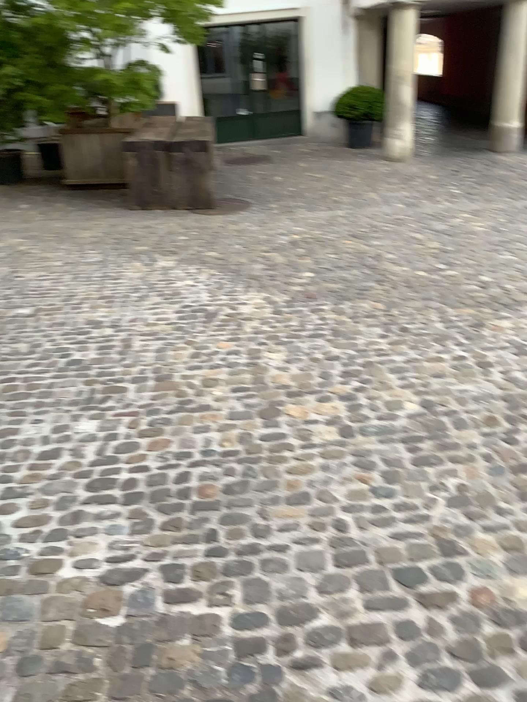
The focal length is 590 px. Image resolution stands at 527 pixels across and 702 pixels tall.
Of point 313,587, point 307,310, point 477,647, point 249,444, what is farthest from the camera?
point 307,310

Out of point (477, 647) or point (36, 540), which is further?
point (36, 540)

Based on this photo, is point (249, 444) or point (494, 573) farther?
point (249, 444)

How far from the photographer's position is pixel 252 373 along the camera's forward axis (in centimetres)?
309

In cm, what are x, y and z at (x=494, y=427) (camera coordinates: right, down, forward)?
(100, 34, 255)

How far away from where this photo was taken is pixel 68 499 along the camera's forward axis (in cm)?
223

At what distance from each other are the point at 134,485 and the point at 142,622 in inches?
25.2

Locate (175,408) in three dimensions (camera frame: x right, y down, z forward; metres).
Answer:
(-0.42, 0.28, 2.80)

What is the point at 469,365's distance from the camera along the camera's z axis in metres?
3.09

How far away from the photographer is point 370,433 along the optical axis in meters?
2.55

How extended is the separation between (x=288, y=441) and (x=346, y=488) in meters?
0.38

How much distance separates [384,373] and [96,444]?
1464mm

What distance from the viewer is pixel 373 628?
1677 millimetres

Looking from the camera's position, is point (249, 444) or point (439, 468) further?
point (249, 444)

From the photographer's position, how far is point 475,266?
4500 mm

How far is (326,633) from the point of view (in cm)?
167

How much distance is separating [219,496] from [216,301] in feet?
6.52

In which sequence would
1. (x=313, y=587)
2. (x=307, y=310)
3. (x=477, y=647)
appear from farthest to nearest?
(x=307, y=310) > (x=313, y=587) > (x=477, y=647)

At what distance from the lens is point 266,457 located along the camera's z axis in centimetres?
243

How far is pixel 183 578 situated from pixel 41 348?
203 centimetres

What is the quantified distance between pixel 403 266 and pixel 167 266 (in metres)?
1.87

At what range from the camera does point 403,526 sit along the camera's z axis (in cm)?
203

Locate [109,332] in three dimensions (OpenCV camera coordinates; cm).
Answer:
(-96, -11, 362)
